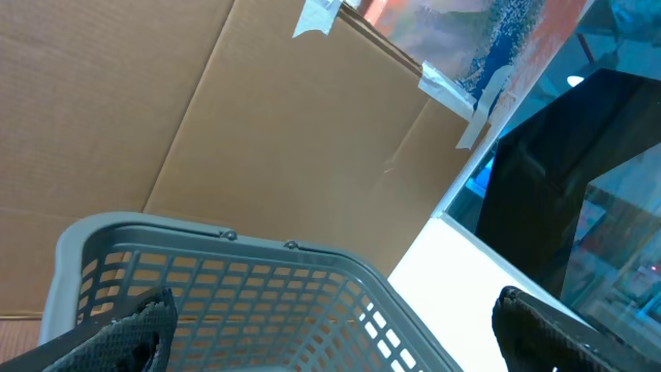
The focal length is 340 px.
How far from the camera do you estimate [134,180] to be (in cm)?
42.9

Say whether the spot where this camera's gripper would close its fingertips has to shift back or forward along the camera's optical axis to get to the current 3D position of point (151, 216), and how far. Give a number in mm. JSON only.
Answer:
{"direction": "forward", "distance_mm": 278}

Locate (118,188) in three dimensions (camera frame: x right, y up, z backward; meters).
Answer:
(-0.273, -0.003, -0.424)

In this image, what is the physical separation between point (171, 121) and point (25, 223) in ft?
0.678

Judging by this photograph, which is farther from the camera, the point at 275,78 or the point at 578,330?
the point at 275,78

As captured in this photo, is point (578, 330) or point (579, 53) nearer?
point (578, 330)

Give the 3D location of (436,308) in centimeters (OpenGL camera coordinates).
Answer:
(23.5, -27.7, -76.0)

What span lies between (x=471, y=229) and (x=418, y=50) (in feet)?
1.387

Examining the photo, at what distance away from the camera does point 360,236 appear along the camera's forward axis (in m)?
0.715

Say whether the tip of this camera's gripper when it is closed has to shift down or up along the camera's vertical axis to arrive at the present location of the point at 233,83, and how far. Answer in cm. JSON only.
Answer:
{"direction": "up", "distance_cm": 16.7}

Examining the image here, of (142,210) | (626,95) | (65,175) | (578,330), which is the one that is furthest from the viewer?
(626,95)

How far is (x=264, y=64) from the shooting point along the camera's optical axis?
0.440 meters

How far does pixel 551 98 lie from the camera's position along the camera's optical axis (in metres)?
0.720

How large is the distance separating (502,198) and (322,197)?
0.411 m

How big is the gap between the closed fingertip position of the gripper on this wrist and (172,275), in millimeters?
378

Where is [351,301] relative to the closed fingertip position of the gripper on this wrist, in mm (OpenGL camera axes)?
(32, -158, -465)

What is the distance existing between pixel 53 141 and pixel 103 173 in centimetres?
6.0

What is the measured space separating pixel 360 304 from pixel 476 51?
497mm

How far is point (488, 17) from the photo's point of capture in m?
0.587

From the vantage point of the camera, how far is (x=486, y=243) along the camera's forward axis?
2.398 feet

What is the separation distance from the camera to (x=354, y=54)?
0.496 meters

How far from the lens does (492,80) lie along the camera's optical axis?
67.3cm

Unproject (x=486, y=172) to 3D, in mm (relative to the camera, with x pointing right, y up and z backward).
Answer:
(356, 33, -772)

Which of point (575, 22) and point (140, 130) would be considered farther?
point (575, 22)

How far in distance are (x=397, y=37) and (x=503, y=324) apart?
1.674 feet

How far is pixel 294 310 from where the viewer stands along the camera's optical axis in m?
0.544

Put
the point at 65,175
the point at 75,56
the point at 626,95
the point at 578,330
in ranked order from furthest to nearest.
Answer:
1. the point at 626,95
2. the point at 65,175
3. the point at 75,56
4. the point at 578,330
